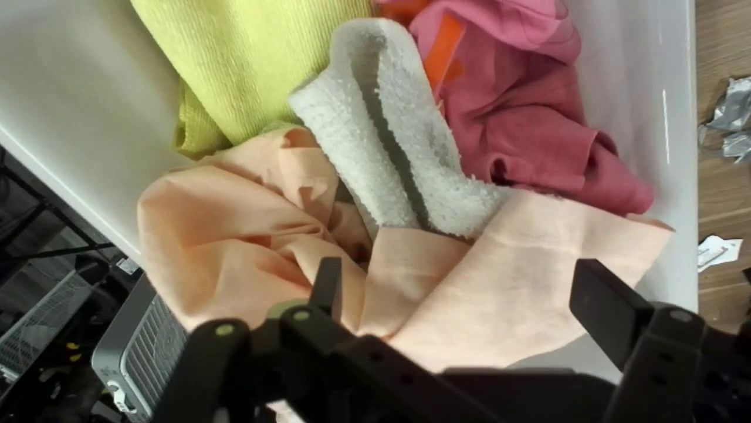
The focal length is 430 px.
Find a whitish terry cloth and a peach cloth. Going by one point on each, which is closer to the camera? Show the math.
Whitish terry cloth: pixel (366, 109), depth ≈ 18.1 cm
Peach cloth: pixel (243, 221), depth ≈ 23.8 cm
Depths: 18.1 < 23.8
Closer: whitish terry cloth
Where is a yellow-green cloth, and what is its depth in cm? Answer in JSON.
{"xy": [243, 46], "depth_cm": 21.5}
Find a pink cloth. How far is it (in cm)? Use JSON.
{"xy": [530, 147], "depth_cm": 20.1}
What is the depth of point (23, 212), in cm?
168.6
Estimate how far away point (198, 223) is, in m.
0.229
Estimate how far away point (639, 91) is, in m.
0.167
